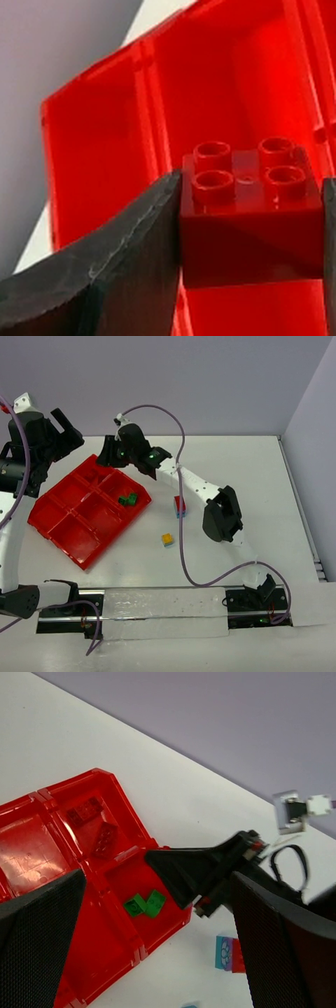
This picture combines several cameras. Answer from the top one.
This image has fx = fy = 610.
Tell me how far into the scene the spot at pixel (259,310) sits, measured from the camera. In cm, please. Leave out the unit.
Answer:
37.9
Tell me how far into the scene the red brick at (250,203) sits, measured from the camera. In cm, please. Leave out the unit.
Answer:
13.4
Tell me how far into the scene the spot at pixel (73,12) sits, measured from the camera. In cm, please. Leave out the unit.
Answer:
55.6
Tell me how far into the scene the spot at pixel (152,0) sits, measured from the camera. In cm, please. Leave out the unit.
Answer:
51.8
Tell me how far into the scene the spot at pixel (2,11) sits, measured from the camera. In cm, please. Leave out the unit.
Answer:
52.2
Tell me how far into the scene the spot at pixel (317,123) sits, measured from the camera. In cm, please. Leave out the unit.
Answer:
29.1
